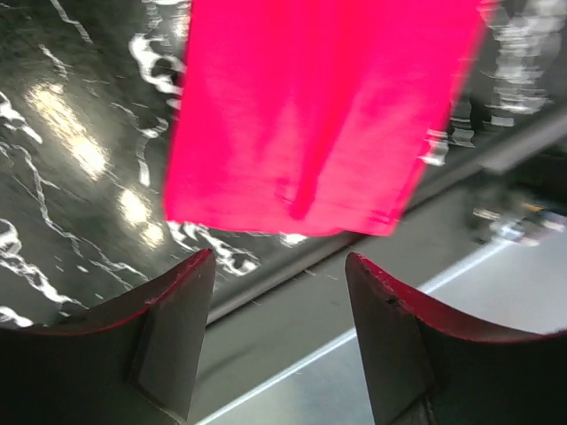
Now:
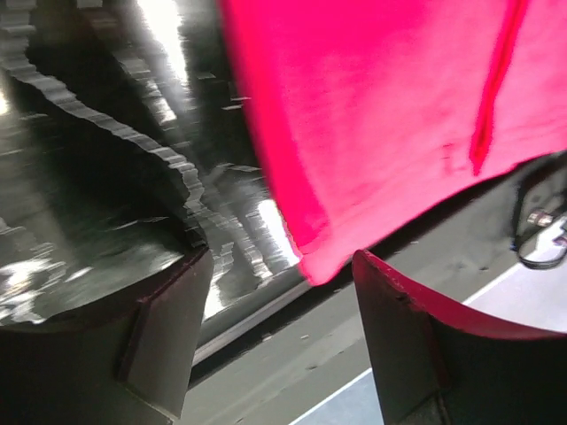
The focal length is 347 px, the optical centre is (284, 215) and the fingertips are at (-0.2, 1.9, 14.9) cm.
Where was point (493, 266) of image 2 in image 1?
[460, 249]
